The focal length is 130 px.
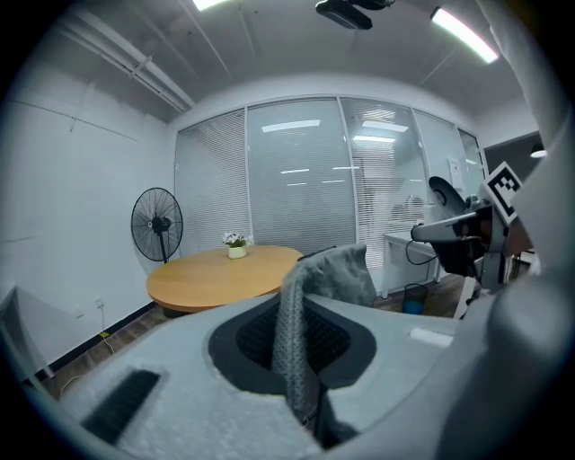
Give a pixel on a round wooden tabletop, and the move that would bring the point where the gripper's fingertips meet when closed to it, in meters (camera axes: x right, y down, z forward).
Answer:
(220,274), offset (-0.344, 0.186, 0.508)

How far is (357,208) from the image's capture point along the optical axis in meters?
1.29

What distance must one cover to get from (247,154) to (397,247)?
6.365ft

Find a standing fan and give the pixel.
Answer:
(155, 225)

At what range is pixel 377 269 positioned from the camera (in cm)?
132.1

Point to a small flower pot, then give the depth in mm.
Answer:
(236, 244), 893 mm

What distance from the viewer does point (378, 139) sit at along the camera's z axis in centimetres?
120.6

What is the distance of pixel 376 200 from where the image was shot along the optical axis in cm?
126.7

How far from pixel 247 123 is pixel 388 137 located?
64.72 inches

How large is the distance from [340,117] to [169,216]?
2226mm

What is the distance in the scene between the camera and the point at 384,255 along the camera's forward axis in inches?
50.30

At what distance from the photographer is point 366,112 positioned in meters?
1.18

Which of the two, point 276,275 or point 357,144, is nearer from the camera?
point 276,275

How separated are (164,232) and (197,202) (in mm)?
505

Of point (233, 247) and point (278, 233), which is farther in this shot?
point (278, 233)

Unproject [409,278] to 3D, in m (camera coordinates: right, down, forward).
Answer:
(1.514, 0.652, 1.291)

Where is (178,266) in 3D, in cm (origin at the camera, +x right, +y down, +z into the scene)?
(-72.1, 26.2, 73.3)

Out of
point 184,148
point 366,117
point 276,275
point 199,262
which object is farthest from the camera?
point 184,148

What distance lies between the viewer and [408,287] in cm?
100.8

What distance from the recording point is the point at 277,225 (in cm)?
137.3
